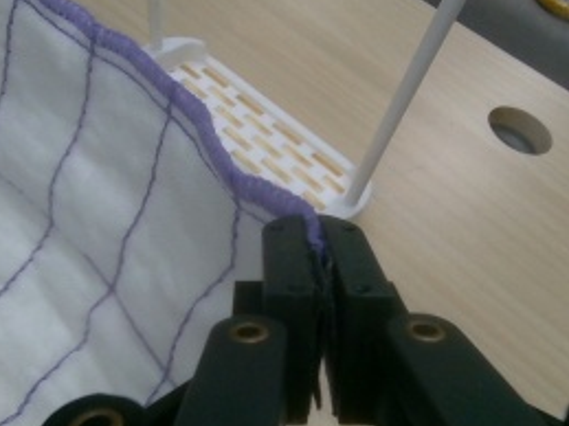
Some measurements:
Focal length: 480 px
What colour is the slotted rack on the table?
The slotted rack is white.
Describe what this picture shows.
A black gripper is holding the edge of a cloth above a wooden-looking table, with a slotted plastic rack standing behind it.
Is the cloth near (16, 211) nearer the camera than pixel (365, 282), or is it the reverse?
pixel (365, 282)
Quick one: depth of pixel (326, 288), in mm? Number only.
90
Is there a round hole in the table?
Yes, there is a round hole in the tabletop.
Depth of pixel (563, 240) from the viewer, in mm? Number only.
305
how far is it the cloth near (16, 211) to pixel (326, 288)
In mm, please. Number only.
205
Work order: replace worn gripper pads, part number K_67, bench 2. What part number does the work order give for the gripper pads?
Part number K_67.
